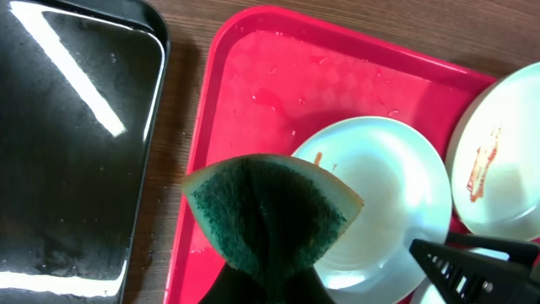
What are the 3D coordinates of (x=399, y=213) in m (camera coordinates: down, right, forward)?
(0.059, 0.127, 0.269)

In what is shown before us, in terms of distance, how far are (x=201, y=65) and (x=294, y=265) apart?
18.8cm

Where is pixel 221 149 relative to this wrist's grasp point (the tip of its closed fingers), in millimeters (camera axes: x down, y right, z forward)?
(-37, -39, 128)

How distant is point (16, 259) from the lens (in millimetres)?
202

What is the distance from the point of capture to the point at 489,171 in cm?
27.8

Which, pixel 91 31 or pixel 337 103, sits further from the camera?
pixel 337 103

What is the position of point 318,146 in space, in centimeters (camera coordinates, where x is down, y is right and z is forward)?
(-0.6, 4.1, 23.4)

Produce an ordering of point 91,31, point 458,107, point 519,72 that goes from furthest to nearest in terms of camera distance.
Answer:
point 458,107 > point 519,72 > point 91,31

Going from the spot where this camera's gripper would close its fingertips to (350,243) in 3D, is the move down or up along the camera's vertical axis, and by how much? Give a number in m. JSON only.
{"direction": "down", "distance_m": 0.053}

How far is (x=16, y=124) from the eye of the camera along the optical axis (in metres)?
0.191

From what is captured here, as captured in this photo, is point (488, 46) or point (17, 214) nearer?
point (17, 214)

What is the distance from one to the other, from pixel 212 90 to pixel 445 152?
235 millimetres

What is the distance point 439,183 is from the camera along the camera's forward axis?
0.845ft

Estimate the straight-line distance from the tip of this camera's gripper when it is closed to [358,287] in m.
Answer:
0.216

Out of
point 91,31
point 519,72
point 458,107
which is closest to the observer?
point 91,31

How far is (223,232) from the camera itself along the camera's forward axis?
6.3 cm

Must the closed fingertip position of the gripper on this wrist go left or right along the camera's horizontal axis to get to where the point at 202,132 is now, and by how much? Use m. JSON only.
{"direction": "left", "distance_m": 0.051}

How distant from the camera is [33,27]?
0.611 ft

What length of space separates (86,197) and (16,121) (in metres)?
0.070

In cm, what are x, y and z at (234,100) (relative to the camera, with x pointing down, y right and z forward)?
(-4.2, -2.9, 22.1)

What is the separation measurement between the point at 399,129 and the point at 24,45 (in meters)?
0.292

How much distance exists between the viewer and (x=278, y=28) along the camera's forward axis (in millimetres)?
217

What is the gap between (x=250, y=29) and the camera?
212mm

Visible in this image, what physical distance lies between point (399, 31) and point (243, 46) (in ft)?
0.475

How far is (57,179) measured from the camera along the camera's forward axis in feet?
0.660

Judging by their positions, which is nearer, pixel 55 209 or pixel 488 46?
pixel 55 209

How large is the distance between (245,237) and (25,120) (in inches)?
8.52
